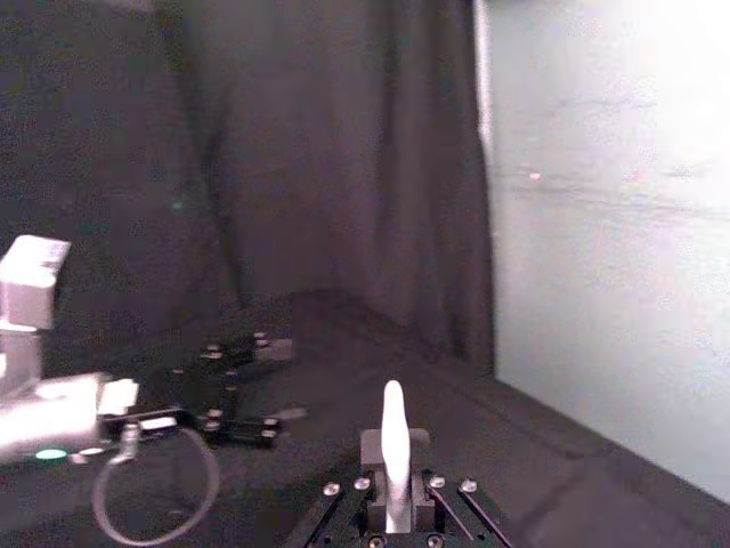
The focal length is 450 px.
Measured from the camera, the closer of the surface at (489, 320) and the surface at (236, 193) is the surface at (236, 193).
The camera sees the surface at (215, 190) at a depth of seventy-six centimetres.
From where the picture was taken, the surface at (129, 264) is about seventy-three centimetres away.
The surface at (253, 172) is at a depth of seventy-eight centimetres.
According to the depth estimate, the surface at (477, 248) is eighty-five centimetres from the camera.
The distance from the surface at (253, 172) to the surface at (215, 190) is seven centimetres.
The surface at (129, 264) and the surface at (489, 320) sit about sixty-seven centimetres from each other.
